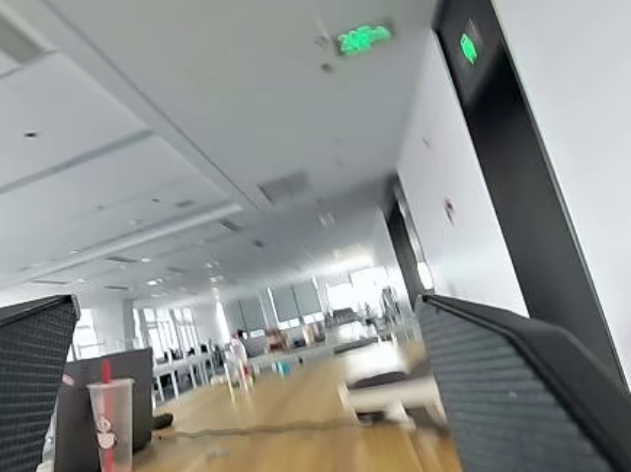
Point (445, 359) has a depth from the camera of 9.3cm.
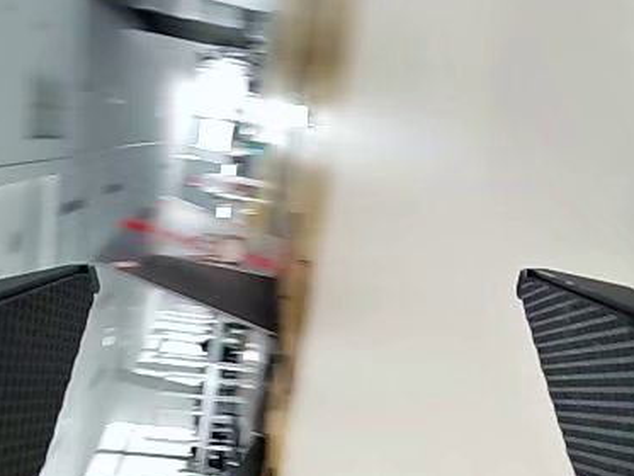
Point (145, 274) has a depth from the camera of 63.4cm.
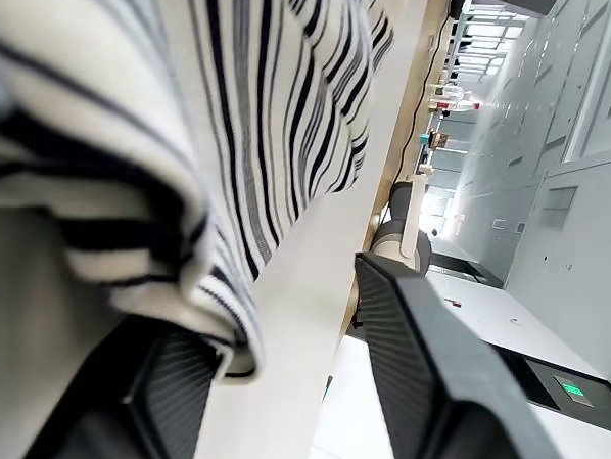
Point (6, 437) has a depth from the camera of 6.0cm.
